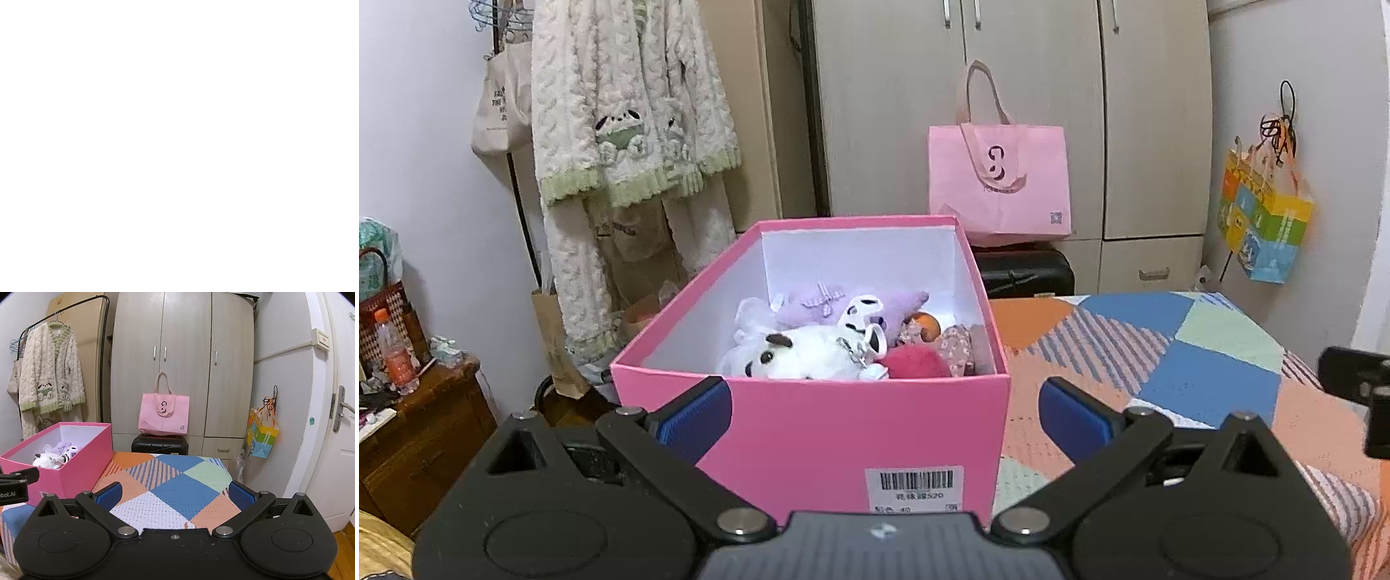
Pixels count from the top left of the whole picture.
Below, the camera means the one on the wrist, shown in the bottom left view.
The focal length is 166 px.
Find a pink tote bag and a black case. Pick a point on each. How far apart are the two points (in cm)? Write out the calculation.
Pink tote bag: at (164, 416), depth ≈ 105.4 cm
Black case: at (159, 444), depth ≈ 102.4 cm
Difference across the image ≈ 18.7 cm
Depth difference = 105.4 - 102.4 = 3.0 cm
Straight-line distance = sqrt(difference across the image^2 + depth difference^2) = sqrt(18.7^2 + 3.0^2) = 18.9 cm
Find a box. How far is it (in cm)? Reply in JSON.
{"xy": [73, 467], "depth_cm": 25.9}
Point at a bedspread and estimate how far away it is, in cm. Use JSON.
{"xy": [177, 487], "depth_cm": 39.1}
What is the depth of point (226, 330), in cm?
95.4
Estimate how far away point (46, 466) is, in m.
0.279
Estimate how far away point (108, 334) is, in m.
1.119
